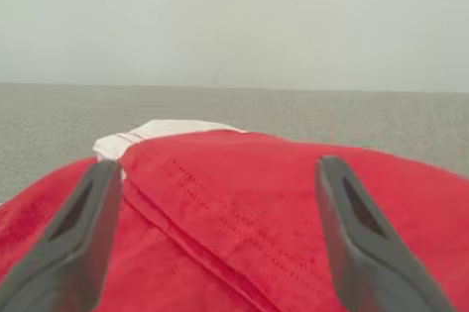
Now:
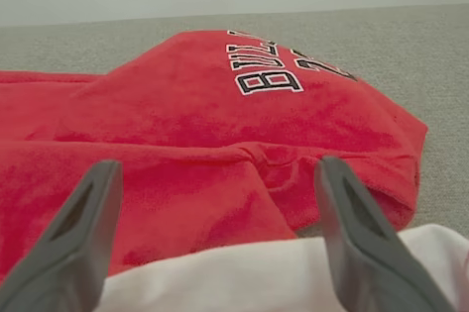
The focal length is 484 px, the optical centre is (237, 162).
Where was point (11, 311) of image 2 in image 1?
on the gripper
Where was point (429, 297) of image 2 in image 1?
on the gripper
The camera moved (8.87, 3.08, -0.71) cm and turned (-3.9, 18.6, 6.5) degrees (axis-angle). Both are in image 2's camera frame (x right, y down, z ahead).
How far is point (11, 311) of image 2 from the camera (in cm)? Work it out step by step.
Same point in image 1: it moves with the camera, so can't triangulate
Depth by eye ~ 7.2 cm
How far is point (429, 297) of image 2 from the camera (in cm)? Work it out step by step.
Same point in image 1: it moves with the camera, so can't triangulate
Depth by eye ~ 7.1 cm
